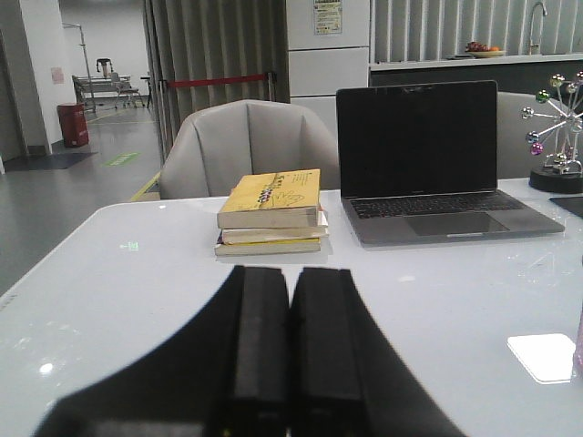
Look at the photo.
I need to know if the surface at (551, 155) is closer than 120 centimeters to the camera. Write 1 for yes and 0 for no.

1

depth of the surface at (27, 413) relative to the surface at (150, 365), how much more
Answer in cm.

30

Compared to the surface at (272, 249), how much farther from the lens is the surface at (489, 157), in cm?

20

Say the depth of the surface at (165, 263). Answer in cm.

64

